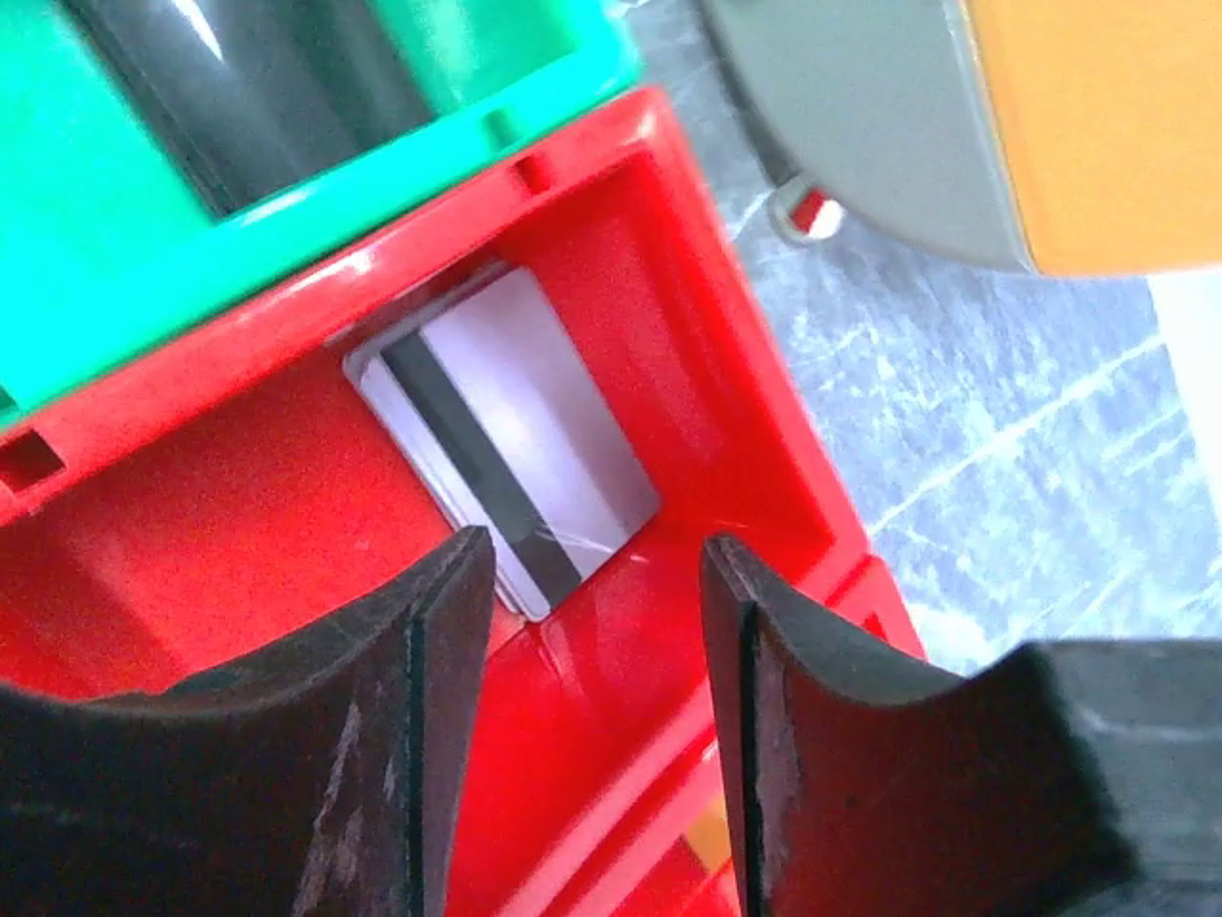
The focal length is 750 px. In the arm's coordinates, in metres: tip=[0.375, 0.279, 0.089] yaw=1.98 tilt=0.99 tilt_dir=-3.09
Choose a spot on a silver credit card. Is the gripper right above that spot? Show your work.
Silver credit card: at (506, 430)
Spot straight below the gripper: (497, 516)
Offset right in the image ≈ 0.002 m
Offset up in the image ≈ 0.023 m
Image right, in the arm's axes = (cos(yaw), sin(yaw)) = (cos(1.98), sin(1.98)) = (-0.398, 0.917)
Image up, in the arm's axes = (-sin(yaw), cos(yaw)) = (-0.917, -0.398)
Move = offset right · image right + offset up · image up = 0.002 · (-0.398, 0.917) + 0.023 · (-0.917, -0.398) = (-0.022, -0.007) m
Target = tip + move = (0.375, 0.279) + (-0.022, -0.007) = (0.353, 0.272) m
Distance to move = √((-0.022)² + (-0.007)²) = 0.023 m
Lined up (within 0.02 m)? 0.023 ≥ 0.02, so no
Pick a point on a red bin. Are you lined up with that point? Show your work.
Red bin: at (631, 650)
Spot straight below the gripper: (497, 516)
Offset right in the image ≈ 0.027 m
Offset up in the image ≈ -0.034 m
Image right, in the arm's axes = (cos(yaw), sin(yaw)) = (cos(1.98), sin(1.98)) = (-0.398, 0.917)
Image up, in the arm's axes = (-sin(yaw), cos(yaw)) = (-0.917, -0.398)
Move = offset right · image right + offset up · image up = 0.027 · (-0.398, 0.917) + (-0.034) · (-0.917, -0.398) = (0.020, 0.038) m
Target = tip + move = (0.375, 0.279) + (0.020, 0.038) = (0.395, 0.317) m
Distance to move = √(0.020² + 0.038²) = 0.043 m
Lined up (within 0.02 m)? 0.043 ≥ 0.02, so no
